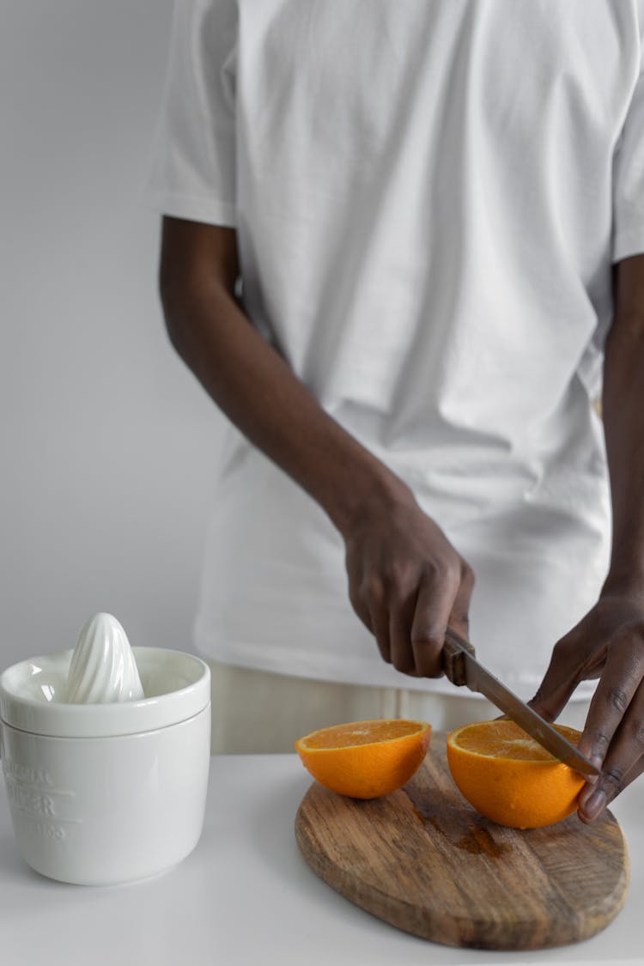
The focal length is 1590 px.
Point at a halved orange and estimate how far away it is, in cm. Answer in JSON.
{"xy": [512, 774], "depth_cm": 91.5}
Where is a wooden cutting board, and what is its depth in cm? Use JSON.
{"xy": [464, 865], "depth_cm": 89.7}
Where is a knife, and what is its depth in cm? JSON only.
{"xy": [508, 702], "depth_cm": 93.5}
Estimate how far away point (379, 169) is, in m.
1.19
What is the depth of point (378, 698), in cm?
120.2
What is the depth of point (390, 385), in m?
1.20
